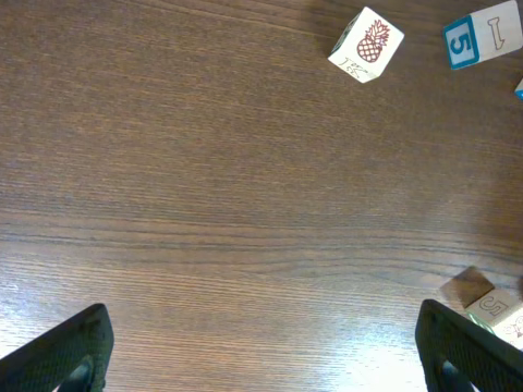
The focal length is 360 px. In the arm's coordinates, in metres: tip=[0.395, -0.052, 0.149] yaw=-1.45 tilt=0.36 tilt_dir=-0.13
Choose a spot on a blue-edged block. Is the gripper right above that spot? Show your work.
Blue-edged block: pixel (458, 33)
Where the gripper would land: (244, 219)
Offset right in the picture ≈ 0.139 m
Offset up in the picture ≈ 0.126 m
Picture right, in the arm's axes = (cos(yaw), sin(yaw)) = (cos(-1.45), sin(-1.45)) = (0.121, -0.993)
Picture up, in the arm's axes = (-sin(yaw), cos(yaw)) = (0.993, 0.121)
Move = offset right · picture right + offset up · picture up = 0.139 · (0.121, -0.993) + 0.126 · (0.993, 0.121) = (0.142, -0.123) m
Target = tip + move = (0.395, -0.052) + (0.142, -0.123) = (0.537, -0.175) m
Distance to move = √(0.142² + (-0.123)²) = 0.188 m
Lined up (within 0.02 m)? 0.188 ≥ 0.02, so no
